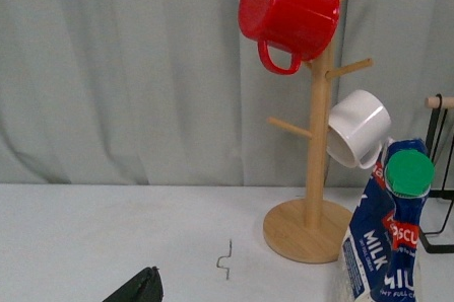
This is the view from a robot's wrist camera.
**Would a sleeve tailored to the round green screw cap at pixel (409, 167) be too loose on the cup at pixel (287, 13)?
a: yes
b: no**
b

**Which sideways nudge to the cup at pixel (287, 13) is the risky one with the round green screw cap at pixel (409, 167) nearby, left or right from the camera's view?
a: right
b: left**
a

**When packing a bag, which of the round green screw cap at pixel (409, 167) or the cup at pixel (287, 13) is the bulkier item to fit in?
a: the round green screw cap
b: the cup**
b

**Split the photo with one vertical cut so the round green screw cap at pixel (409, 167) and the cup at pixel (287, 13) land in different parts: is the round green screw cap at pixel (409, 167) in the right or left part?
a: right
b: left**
a

